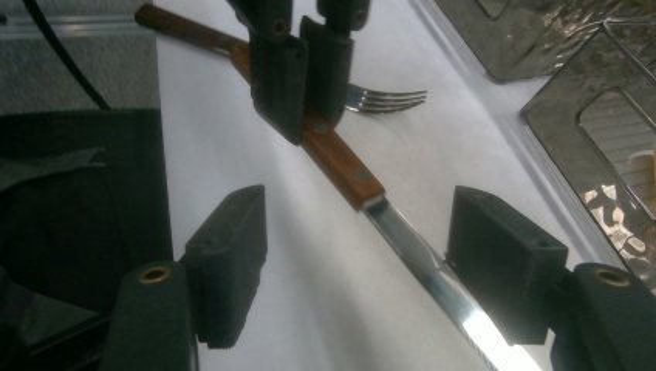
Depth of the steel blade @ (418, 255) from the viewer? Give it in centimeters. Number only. 9.5
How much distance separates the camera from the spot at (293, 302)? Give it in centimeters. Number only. 16.0
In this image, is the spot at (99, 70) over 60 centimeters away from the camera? Yes.
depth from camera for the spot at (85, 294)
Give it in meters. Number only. 0.207
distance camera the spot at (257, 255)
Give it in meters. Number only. 0.088
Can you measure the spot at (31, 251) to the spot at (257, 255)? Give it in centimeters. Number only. 20.8
